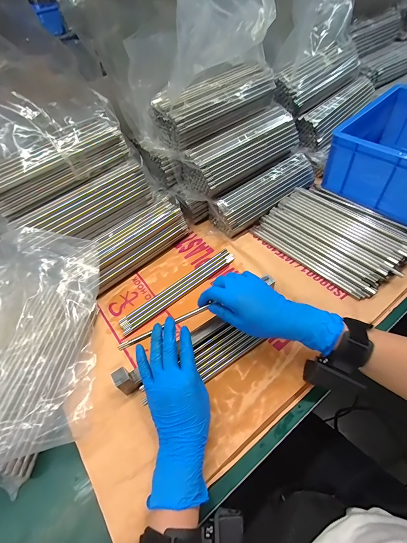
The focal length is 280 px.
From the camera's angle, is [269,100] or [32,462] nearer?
[32,462]

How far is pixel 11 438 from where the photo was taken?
319 millimetres

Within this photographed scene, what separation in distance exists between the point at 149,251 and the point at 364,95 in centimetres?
64.0

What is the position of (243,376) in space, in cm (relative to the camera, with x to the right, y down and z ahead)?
(5.6, 14.8, 39.4)

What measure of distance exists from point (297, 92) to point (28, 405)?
2.339 feet

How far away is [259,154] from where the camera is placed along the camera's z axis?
55.5 cm

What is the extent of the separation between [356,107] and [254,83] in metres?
0.330

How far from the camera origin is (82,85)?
48.4 cm

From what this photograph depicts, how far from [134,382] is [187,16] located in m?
0.468

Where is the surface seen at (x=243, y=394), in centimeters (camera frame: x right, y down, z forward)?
(5.5, 16.7, 37.8)

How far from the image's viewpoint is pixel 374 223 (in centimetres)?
51.9

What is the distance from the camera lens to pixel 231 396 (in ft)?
1.246

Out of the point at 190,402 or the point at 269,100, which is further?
the point at 269,100

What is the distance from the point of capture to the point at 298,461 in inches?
16.88

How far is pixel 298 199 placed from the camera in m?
0.573

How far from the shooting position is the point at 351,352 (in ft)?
1.082

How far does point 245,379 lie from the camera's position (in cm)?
39.0

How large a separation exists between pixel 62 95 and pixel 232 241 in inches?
15.01

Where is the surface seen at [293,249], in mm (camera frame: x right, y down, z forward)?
(171, -42, 527)

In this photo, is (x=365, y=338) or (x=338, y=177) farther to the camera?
(x=338, y=177)

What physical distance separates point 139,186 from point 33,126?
17.7 centimetres

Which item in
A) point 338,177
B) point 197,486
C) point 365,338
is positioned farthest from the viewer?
point 338,177

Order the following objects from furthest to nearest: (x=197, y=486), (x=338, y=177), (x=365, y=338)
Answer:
(x=338, y=177), (x=365, y=338), (x=197, y=486)
